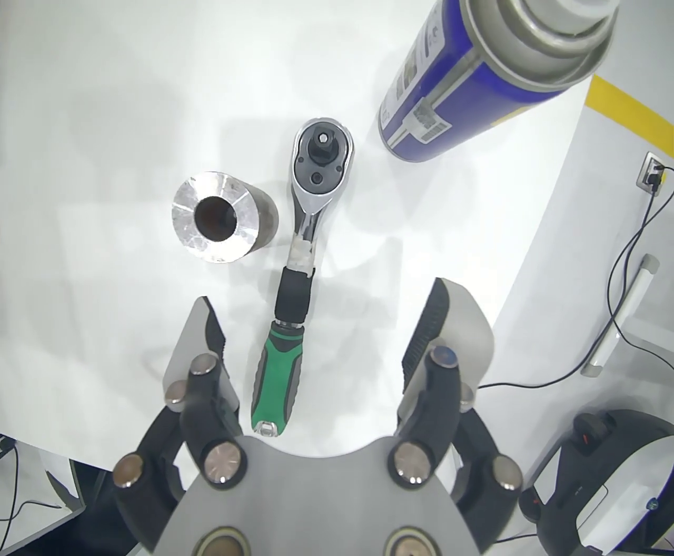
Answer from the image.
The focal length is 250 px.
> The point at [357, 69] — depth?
approximately 13.9 centimeters
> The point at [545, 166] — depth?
approximately 15.4 centimeters
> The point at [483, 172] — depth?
approximately 15.5 centimeters
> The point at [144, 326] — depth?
approximately 17.6 centimeters
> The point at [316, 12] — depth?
approximately 13.0 centimeters
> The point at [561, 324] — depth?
approximately 84.6 centimeters
